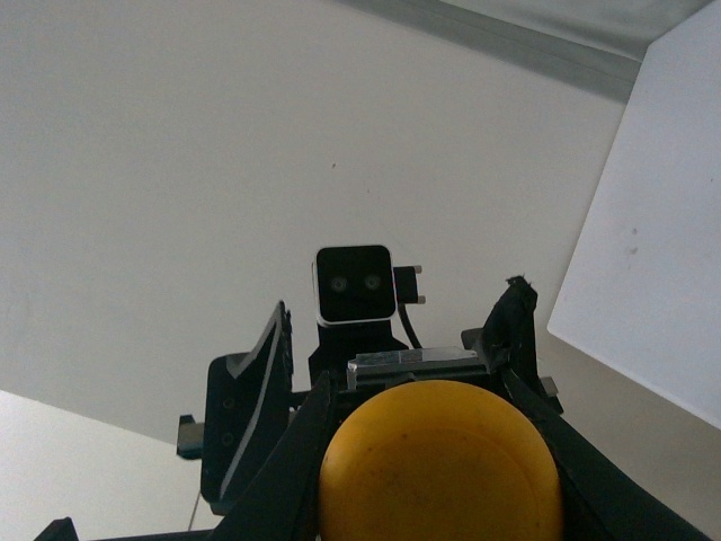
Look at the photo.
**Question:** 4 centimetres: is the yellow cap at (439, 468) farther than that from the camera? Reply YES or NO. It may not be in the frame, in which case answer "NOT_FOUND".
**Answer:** YES

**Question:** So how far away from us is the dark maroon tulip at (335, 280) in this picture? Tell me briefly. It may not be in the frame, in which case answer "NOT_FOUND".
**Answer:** NOT_FOUND

